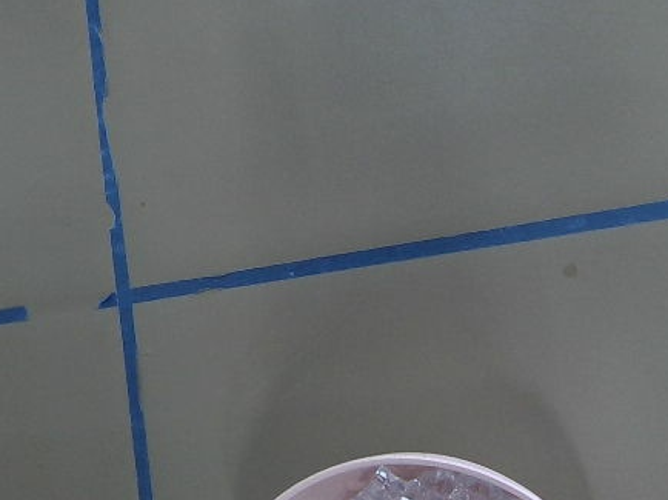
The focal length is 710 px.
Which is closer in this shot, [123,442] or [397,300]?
[397,300]

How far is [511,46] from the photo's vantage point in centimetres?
41.1

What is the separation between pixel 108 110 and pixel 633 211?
334 mm

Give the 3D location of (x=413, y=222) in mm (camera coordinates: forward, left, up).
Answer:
(422, -47, 17)

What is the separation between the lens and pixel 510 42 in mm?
411

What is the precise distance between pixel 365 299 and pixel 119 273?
0.164 m

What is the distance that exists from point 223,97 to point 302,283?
0.130m

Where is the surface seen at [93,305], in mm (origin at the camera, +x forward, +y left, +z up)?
(471, 158, -36)

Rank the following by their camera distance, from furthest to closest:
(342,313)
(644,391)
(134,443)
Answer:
(134,443), (342,313), (644,391)

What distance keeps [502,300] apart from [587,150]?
0.098m

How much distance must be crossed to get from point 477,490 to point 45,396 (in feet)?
0.944

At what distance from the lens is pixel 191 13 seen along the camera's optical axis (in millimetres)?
460

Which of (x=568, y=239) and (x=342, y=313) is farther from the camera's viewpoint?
(x=342, y=313)

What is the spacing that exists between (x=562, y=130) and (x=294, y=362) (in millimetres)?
209

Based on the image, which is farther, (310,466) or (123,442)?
(123,442)

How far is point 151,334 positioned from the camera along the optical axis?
1.509 feet

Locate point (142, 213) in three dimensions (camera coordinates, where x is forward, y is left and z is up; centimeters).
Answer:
(46.4, 12.4, 2.4)

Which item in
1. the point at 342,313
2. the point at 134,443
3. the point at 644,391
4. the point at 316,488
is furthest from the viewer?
the point at 134,443

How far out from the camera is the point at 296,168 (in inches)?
17.32

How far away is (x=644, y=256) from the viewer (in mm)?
390

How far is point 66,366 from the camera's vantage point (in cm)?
47.4

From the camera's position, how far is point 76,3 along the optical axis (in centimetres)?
48.1

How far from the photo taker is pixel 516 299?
406 millimetres
